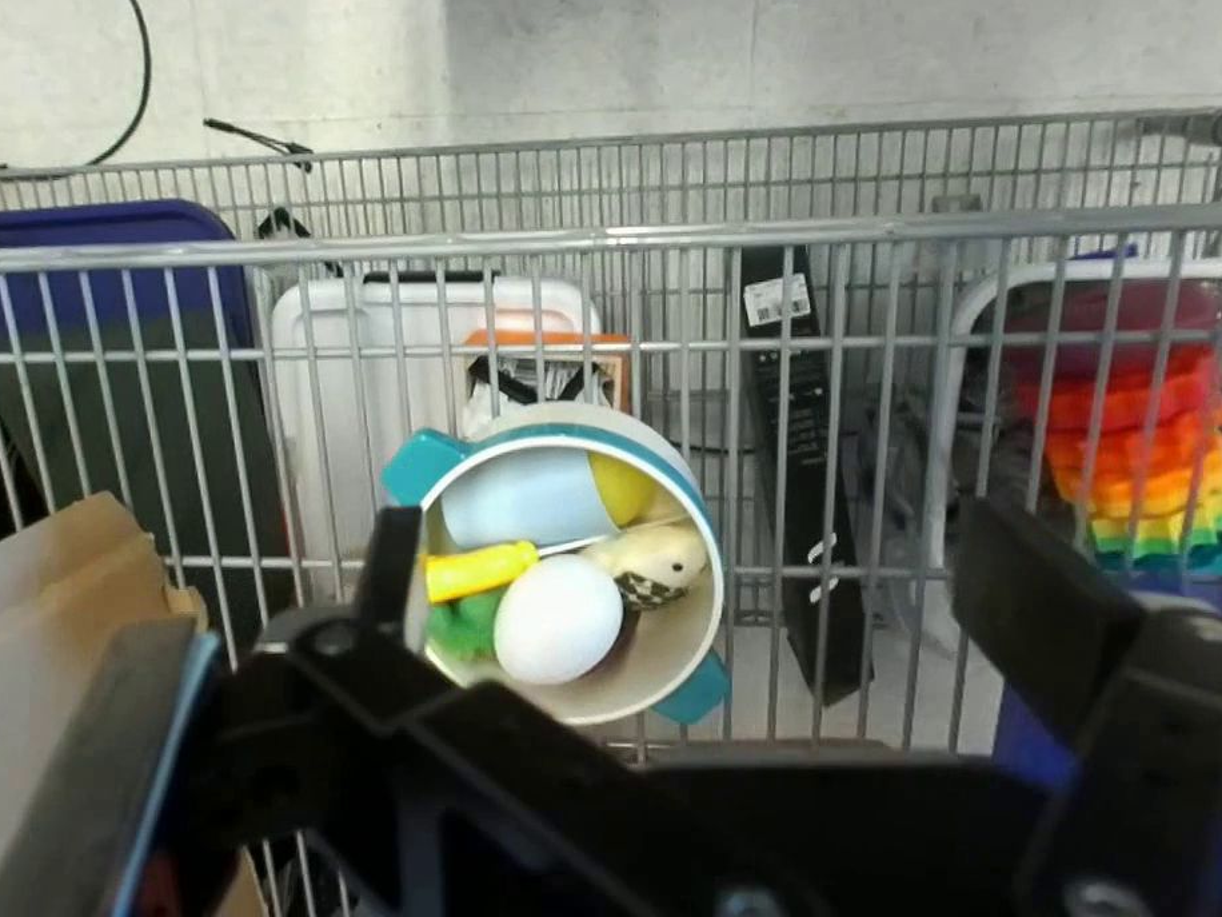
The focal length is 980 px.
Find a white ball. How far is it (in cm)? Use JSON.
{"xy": [558, 612], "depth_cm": 35.7}
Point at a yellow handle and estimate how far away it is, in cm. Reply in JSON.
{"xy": [463, 574], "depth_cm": 37.0}
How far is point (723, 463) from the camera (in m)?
1.127
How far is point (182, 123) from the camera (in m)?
1.132
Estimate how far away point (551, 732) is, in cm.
9.2
